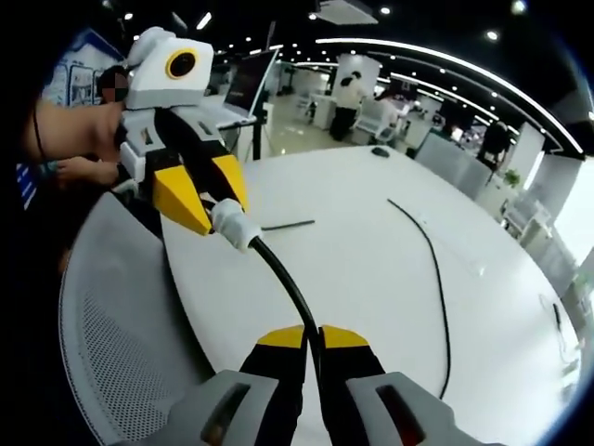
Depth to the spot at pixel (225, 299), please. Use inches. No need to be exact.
roughly 11in
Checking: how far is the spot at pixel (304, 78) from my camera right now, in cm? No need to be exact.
roughly 431cm
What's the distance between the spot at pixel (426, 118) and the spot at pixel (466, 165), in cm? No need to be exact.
roughly 487cm
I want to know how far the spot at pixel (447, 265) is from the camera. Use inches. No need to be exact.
roughly 15in
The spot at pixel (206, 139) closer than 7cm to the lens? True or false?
false
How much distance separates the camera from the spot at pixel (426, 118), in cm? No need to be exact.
roughly 398cm
